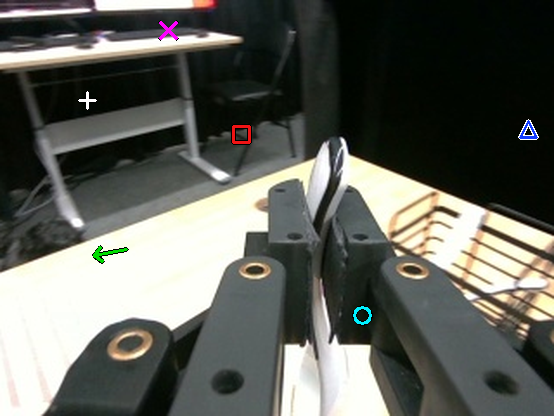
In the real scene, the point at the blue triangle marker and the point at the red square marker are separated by 187.2 cm, point to point.
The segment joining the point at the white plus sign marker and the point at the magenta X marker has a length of 57.5 cm.
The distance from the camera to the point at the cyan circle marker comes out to 8.7 cm.
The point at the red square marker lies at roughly 258.4 cm from the camera.
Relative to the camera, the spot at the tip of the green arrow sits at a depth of 50.3 cm.
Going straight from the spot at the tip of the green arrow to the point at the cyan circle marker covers 49.4 cm.
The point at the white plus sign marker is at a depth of 196.5 cm.
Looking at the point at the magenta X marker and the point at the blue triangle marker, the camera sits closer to the point at the blue triangle marker.
